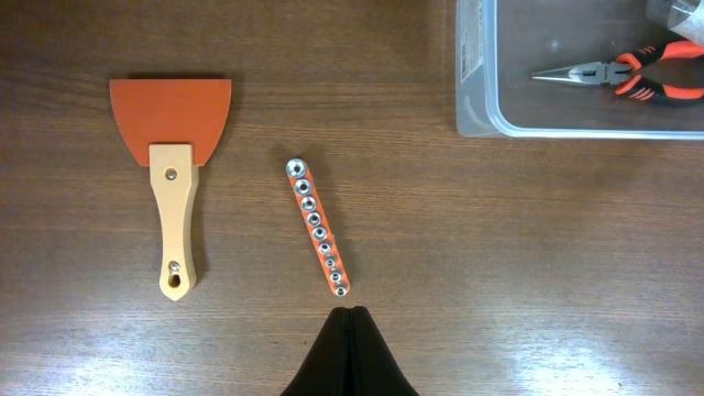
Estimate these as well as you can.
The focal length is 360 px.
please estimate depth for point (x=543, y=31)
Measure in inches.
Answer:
12.2
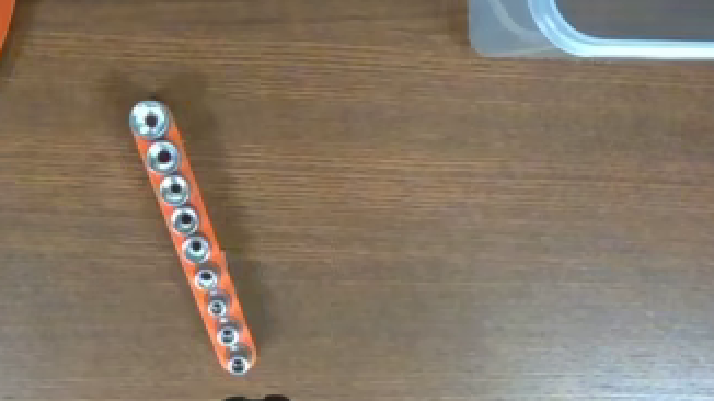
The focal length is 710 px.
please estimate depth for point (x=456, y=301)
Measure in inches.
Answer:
12.8
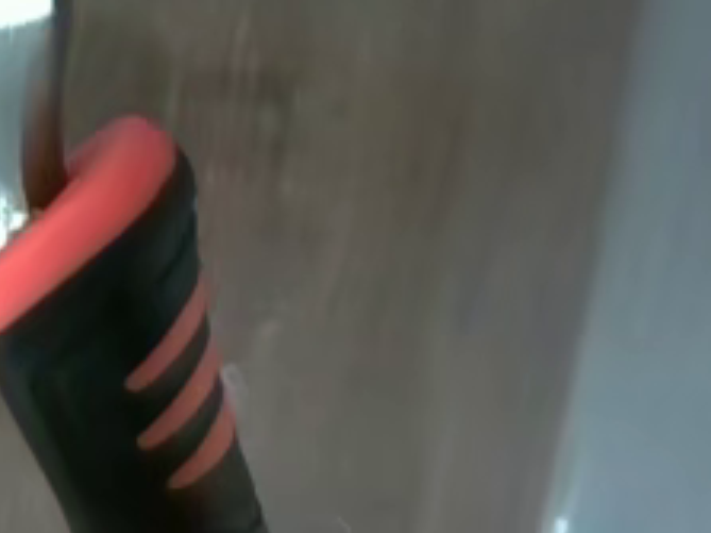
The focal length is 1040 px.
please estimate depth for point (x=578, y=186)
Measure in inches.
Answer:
9.7
